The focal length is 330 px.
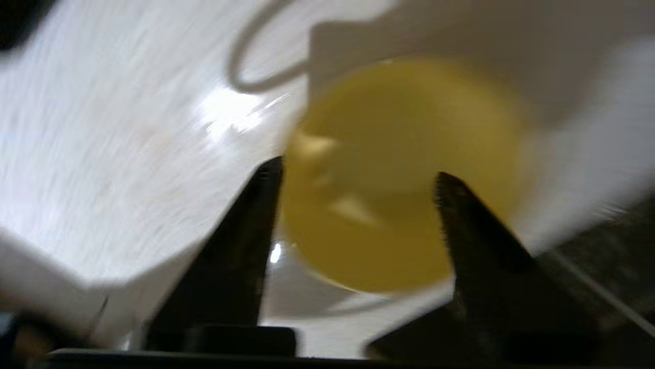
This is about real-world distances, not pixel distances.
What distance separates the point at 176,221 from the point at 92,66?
0.328 ft

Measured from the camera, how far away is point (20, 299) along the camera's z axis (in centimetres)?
24.2

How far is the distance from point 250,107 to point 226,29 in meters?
0.041

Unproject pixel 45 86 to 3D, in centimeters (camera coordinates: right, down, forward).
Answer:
(-15.3, -5.6, 17.7)

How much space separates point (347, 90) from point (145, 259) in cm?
18.0

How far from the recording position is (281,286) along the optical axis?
24.8 centimetres

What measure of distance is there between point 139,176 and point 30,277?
0.403 feet

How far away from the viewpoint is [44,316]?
251 millimetres

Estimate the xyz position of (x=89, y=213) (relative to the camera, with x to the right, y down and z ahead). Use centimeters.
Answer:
(-15.5, 1.5, 21.4)

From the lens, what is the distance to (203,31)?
0.556 feet

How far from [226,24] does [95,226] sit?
0.157 metres

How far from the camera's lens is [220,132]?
0.193 metres

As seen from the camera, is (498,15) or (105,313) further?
(105,313)

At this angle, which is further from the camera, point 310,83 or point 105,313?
point 105,313

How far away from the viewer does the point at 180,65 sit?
176mm

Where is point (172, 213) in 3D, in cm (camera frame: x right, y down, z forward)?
(-10.2, 1.5, 21.7)

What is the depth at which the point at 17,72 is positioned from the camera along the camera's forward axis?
17.4cm

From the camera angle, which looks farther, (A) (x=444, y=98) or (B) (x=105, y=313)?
(B) (x=105, y=313)

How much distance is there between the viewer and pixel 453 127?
187 mm

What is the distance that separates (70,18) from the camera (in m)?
0.163

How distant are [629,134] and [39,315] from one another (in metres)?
0.438
